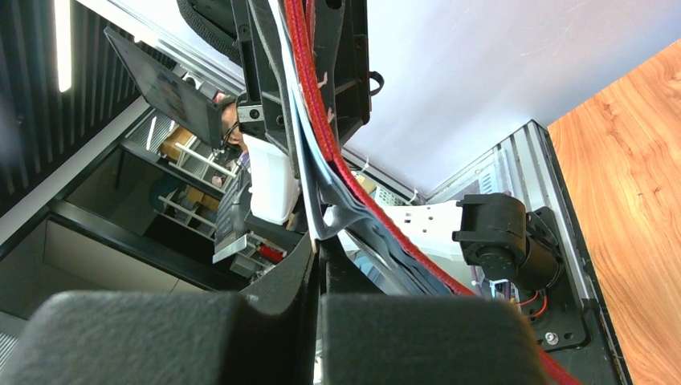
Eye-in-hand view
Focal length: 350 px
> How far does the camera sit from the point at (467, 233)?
That's 0.392m.
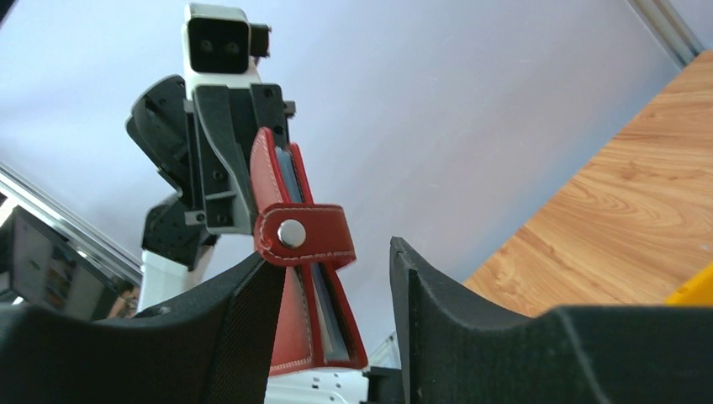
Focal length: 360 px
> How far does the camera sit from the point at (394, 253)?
That's 0.127m.
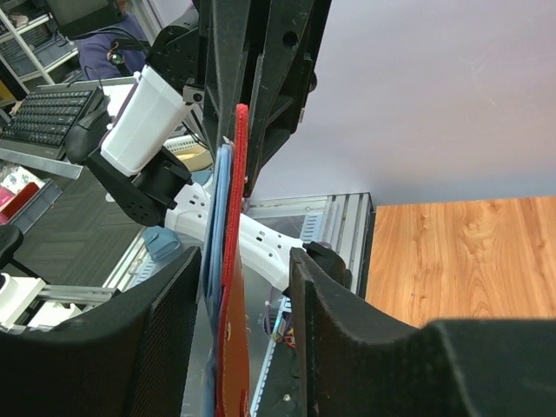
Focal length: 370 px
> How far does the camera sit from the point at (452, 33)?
That's 0.556m.
